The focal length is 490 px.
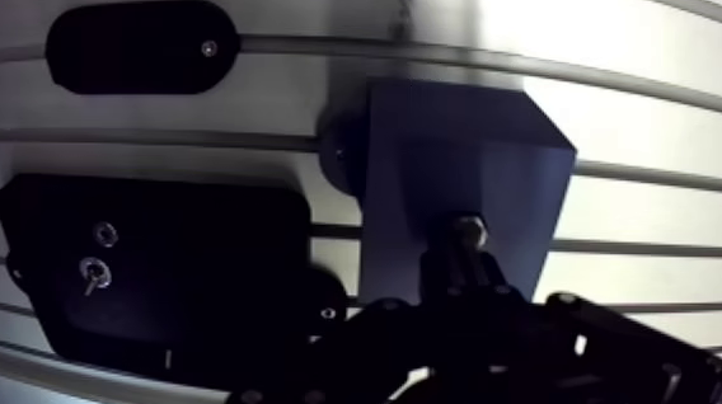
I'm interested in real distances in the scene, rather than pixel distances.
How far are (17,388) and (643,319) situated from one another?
53.1 centimetres

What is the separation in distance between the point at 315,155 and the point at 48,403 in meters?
0.352

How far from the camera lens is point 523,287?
189mm

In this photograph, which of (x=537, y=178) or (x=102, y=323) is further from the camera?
(x=102, y=323)

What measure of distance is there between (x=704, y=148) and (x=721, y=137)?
14mm

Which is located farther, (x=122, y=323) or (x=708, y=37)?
(x=122, y=323)

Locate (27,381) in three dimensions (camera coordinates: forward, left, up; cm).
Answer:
(34.0, 30.0, -15.9)

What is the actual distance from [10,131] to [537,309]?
0.294 m

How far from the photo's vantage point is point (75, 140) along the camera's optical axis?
24.2cm

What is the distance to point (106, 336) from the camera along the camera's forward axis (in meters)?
0.304

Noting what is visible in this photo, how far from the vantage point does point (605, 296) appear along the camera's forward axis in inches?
11.22

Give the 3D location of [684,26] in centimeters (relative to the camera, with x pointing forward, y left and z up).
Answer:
(19.7, -16.4, 9.1)

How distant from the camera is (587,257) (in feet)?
0.884

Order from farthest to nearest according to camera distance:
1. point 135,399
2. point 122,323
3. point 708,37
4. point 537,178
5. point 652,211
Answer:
1. point 135,399
2. point 122,323
3. point 652,211
4. point 708,37
5. point 537,178

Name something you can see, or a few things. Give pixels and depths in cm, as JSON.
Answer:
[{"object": "black tray", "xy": [214, 258], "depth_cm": 26.9}, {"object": "black bracket", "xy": [137, 50], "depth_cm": 20.5}, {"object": "blue block", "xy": [520, 156], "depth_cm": 16.4}]

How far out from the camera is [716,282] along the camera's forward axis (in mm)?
280

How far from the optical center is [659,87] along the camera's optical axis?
0.220 m

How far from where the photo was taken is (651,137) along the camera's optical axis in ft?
0.751
